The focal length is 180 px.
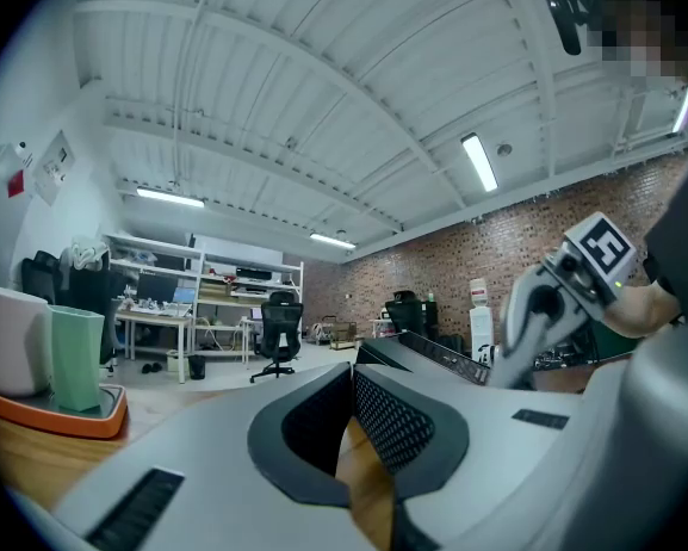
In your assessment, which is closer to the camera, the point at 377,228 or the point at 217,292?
the point at 217,292

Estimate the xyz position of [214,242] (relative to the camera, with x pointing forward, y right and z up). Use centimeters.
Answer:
(412.4, -338.6, 84.5)

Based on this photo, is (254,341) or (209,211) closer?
(254,341)

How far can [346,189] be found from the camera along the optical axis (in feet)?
10.02

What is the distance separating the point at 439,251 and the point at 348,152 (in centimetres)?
269.6

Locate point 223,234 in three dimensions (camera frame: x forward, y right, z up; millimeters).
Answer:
(3667, -2752, 930)

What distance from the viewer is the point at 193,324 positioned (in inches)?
96.14

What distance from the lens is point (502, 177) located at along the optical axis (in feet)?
7.43

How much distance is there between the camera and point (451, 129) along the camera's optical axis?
1.69 meters

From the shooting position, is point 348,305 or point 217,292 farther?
point 348,305

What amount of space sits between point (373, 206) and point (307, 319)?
454.6cm

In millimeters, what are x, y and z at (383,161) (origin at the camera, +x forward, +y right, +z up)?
(2374, 568, 1705)

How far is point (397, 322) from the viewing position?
2.52 metres

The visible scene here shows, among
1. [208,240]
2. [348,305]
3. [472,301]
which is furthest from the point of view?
[348,305]

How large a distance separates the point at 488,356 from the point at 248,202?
4.70 metres

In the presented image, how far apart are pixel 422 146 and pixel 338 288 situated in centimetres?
477.7

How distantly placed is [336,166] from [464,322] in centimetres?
356.6

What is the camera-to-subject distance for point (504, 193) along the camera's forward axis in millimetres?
2539

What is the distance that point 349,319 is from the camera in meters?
5.37

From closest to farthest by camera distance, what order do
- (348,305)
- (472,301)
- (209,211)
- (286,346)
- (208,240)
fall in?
1. (286,346)
2. (472,301)
3. (209,211)
4. (208,240)
5. (348,305)

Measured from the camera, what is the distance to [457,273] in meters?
3.20

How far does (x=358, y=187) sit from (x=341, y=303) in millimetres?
3727

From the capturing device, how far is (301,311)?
7.240 feet
